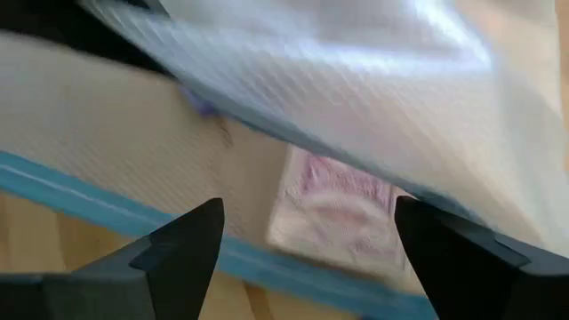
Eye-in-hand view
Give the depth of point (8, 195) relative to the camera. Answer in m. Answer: 0.175m
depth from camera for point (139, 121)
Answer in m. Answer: 0.185m
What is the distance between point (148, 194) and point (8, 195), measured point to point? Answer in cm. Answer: 8.9cm
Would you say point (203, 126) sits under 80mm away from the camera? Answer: No
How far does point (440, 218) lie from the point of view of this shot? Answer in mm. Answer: 83mm
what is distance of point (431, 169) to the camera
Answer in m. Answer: 0.090m
